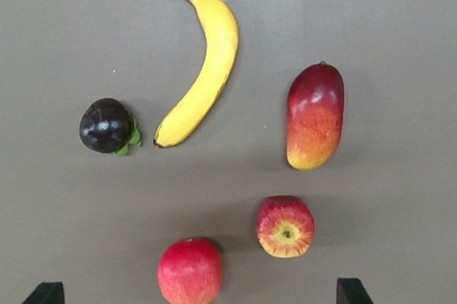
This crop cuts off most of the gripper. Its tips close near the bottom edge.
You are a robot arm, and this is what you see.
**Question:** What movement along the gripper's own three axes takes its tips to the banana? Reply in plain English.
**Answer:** 1.7 in to the left, 1.2 in up and 14.3 in forward, relative to the hand.

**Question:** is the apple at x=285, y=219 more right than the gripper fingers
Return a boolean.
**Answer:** true

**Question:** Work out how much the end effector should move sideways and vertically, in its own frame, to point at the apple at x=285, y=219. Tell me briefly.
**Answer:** Move 2.7 in to the right and 3.2 in down.

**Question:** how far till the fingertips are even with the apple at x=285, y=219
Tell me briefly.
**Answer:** It's 13.3 in.

